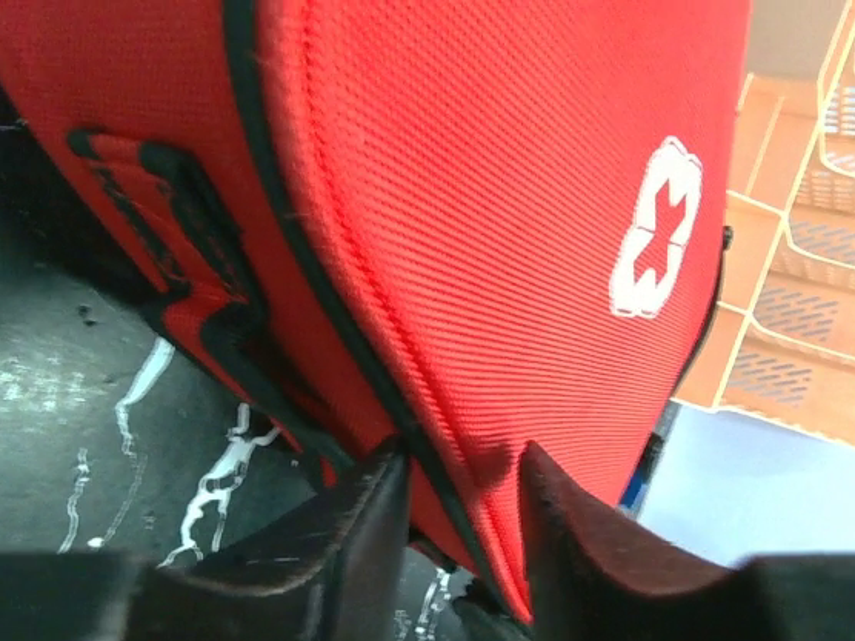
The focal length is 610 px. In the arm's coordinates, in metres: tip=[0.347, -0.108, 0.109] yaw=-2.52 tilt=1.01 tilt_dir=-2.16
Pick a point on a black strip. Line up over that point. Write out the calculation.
Black strip: pixel (245, 77)
Where the gripper would land: (461, 449)
Offset right in the image ~ -0.042 m
Offset up in the image ~ 0.086 m
Image right, in the arm's axes = (cos(yaw), sin(yaw)) = (cos(-2.52), sin(-2.52)) = (-0.813, -0.582)
Image up, in the arm's axes = (-sin(yaw), cos(yaw)) = (0.582, -0.813)
Move = offset right * image right + offset up * image up = -0.042 * (-0.813, -0.582) + 0.086 * (0.582, -0.813) = (0.084, -0.045) m
New position = tip + move = (0.347, -0.108) + (0.084, -0.045) = (0.431, -0.153) m
Length of the move = sqrt(0.084**2 + (-0.045)**2) = 0.095 m
Lined up before the move (within 0.02 m)? 0.095 >= 0.02, so no
